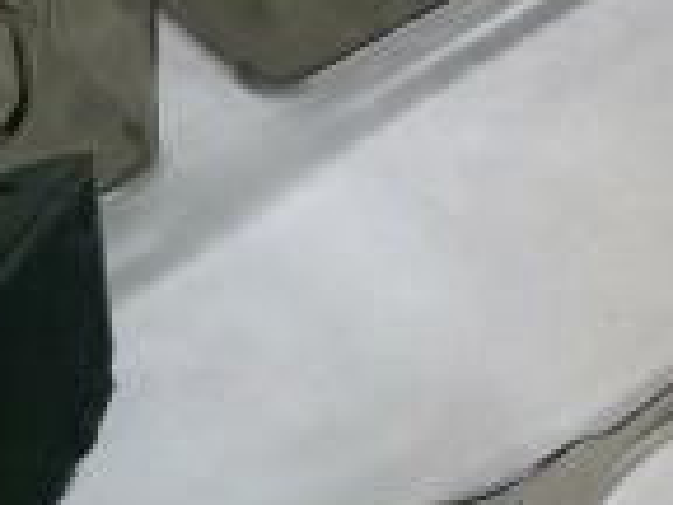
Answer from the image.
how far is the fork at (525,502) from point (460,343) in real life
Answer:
roughly 35 millimetres
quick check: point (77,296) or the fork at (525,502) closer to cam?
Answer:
It's point (77,296).
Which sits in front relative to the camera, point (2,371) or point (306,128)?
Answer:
Point (2,371) is closer to the camera.
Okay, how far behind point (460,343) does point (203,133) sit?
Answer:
It's 32 millimetres deeper.
